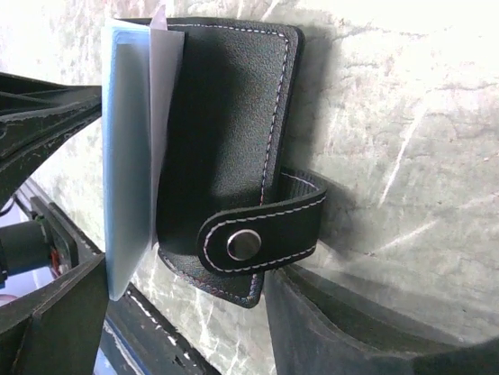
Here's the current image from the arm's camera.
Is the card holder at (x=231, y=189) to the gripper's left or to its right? right
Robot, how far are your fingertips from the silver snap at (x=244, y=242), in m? around 0.046 m
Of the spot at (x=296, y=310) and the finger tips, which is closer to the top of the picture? the finger tips
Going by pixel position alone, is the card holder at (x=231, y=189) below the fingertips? no
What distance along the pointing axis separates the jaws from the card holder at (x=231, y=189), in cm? around 1.4 cm
